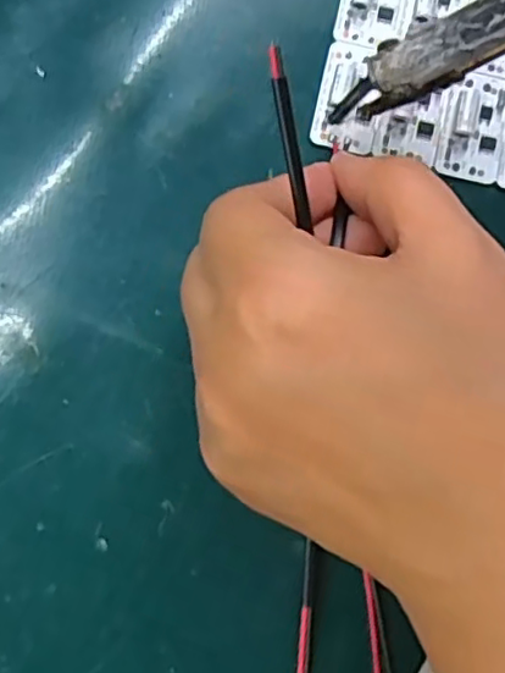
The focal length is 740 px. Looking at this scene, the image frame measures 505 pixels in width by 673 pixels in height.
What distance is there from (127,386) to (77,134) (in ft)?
0.262

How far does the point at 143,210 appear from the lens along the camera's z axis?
22.8 centimetres

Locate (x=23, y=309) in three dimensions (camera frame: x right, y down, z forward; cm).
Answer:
(-7.0, -0.8, 22.4)

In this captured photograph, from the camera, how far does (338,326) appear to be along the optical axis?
0.153 meters

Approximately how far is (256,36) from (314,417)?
0.134 metres

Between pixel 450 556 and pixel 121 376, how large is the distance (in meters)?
0.107

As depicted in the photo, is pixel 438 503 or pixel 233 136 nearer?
pixel 438 503

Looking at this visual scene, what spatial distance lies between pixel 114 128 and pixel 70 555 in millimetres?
128

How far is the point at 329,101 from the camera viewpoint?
22.7 cm

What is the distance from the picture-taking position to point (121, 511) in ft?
0.746

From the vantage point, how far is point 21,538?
224 mm

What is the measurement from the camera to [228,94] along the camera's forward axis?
23.0cm

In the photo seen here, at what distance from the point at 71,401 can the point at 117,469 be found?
2.4 cm

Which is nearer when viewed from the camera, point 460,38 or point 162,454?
point 460,38

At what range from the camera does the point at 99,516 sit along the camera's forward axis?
0.744 feet

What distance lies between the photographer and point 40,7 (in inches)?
8.99

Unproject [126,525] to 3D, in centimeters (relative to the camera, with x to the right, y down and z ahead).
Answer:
(-3.7, 5.4, 22.7)

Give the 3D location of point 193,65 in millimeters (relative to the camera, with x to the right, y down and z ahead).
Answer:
(-19, -87, 229)

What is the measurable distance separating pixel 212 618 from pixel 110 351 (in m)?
0.081

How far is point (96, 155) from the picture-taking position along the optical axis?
0.226 m

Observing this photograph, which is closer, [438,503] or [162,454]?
[438,503]
